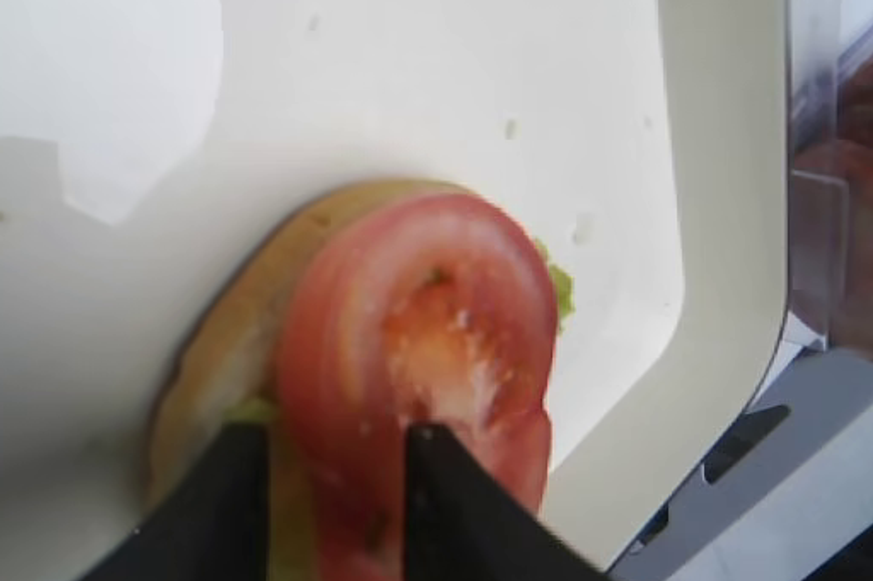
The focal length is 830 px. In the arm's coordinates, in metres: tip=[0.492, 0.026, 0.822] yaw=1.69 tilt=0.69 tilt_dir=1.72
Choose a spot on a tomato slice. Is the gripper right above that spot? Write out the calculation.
Tomato slice: pixel (423, 314)
Spot straight below the gripper: (335, 480)
Error right in the image: about 0.020 m
Error up in the image: about 0.020 m
Image right, in the arm's axes = (cos(yaw), sin(yaw)) = (cos(1.69), sin(1.69)) = (-0.119, 0.993)
Image up, in the arm's axes = (-sin(yaw), cos(yaw)) = (-0.993, -0.119)
Move = error right * image right + error up * image up = 0.020 * (-0.119, 0.993) + 0.020 * (-0.993, -0.119) = (-0.022, 0.017) m
New position = tip + move = (0.492, 0.026) + (-0.022, 0.017) = (0.470, 0.043) m
Length of the move = sqrt((-0.022)^2 + 0.017^2) = 0.028 m
Lined up (within 0.02 m)? 0.028 >= 0.02, so no
